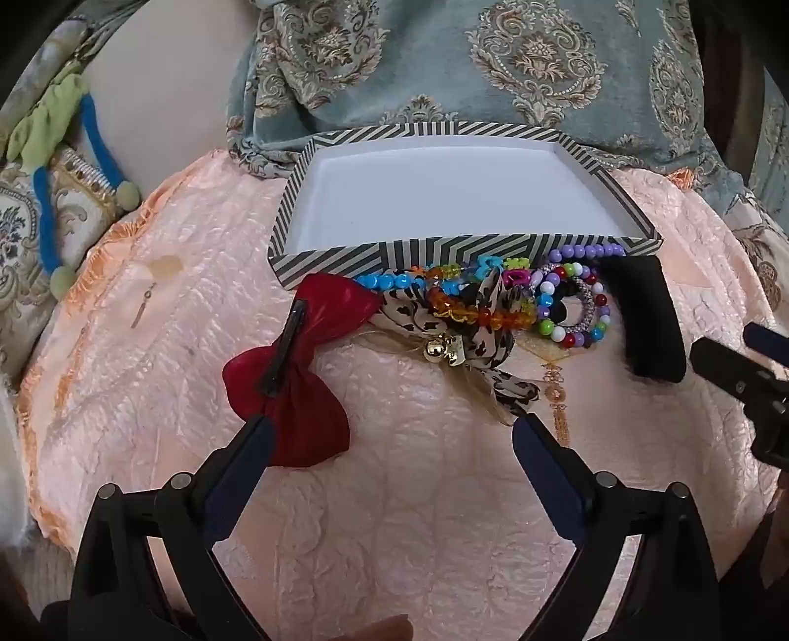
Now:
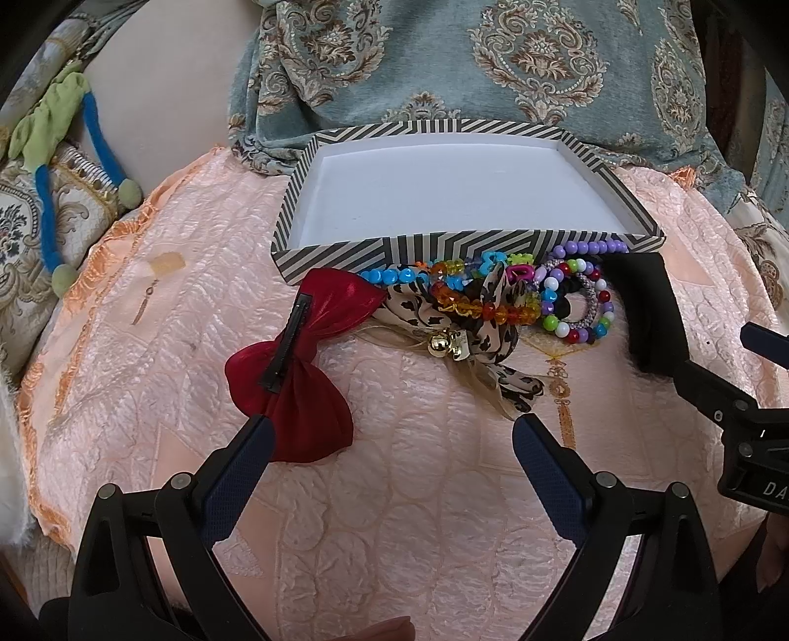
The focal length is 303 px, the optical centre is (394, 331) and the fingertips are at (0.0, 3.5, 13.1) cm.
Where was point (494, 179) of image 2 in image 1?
[492, 182]
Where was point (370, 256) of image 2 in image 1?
[366, 261]
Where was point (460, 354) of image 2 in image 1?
[456, 360]
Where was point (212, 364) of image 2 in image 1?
[210, 369]
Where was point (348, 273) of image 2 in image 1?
[344, 278]
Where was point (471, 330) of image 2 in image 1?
[466, 335]
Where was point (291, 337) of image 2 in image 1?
[288, 342]
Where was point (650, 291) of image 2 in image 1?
[647, 294]
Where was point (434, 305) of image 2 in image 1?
[430, 311]
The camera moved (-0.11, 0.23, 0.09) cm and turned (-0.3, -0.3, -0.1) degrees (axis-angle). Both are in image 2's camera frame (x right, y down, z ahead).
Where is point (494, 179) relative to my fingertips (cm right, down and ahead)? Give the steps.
In image 1: (492, 182)
Lens distortion: too large to triangulate
Depth ~ 28.0 cm
Right of the camera ~ 10.5 cm
Down from the camera ~ -16.0 cm
Offset = (right, down, depth) - fingertips = (10.5, -16.0, 28.0) - (0.0, 3.5, 13.1) = (10.5, -19.5, 14.9) cm
Between the fingers? no
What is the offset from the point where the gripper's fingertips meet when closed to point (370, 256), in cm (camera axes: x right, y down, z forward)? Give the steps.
In image 1: (366, 261)
Lens distortion: small
Without the rotation = (366, 261) rotated by (0.3, 0.3, 0.1) degrees = (368, 259)
Shift in y = 259 - 256 = 3 px, too small to triangulate
Depth ~ 19.8 cm
Right of the camera ~ -1.7 cm
Down from the camera ~ -5.0 cm
Offset = (right, down, depth) - fingertips = (-1.7, -5.0, 19.8) - (0.0, 3.5, 13.1) = (-1.7, -8.5, 6.7) cm
Between the fingers? no
